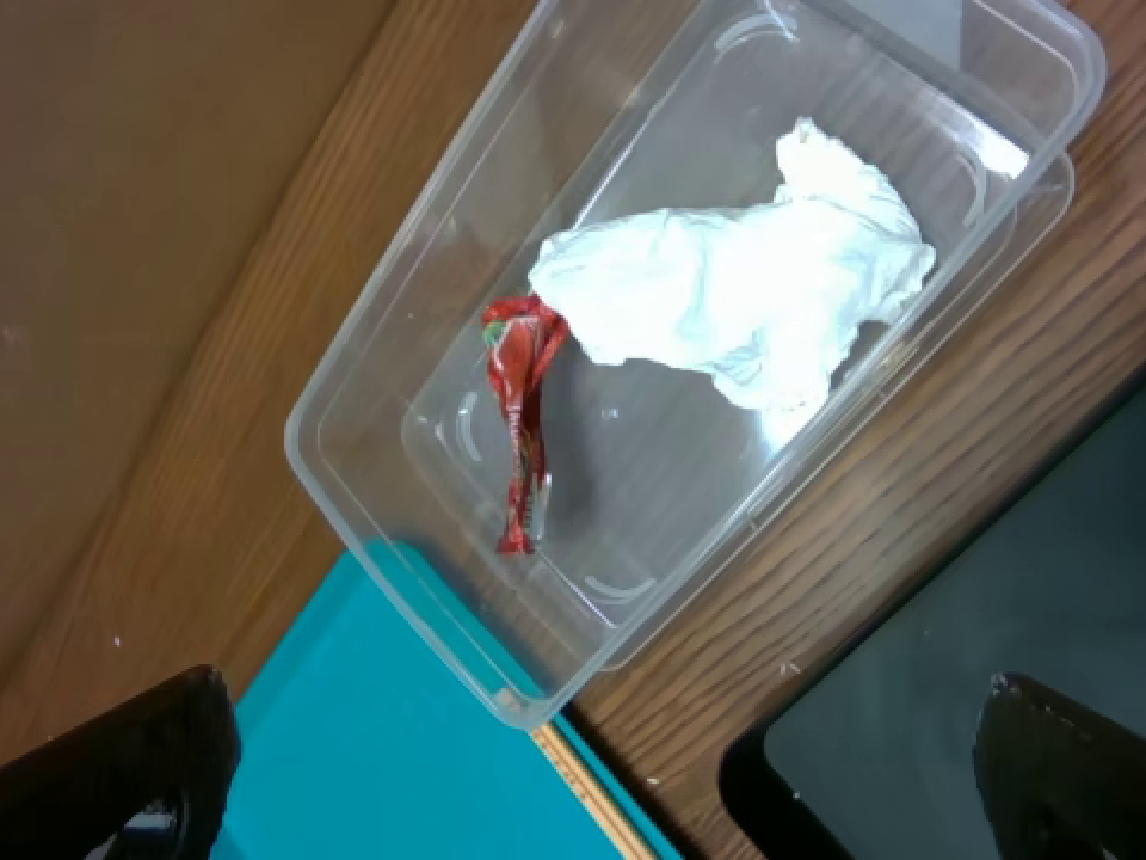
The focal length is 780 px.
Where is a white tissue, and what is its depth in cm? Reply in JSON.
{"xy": [734, 295], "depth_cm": 33.6}
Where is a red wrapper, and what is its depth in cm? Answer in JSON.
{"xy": [526, 333], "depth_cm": 39.6}
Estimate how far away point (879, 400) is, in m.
0.35
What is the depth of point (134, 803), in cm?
7.6
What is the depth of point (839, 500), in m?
0.36
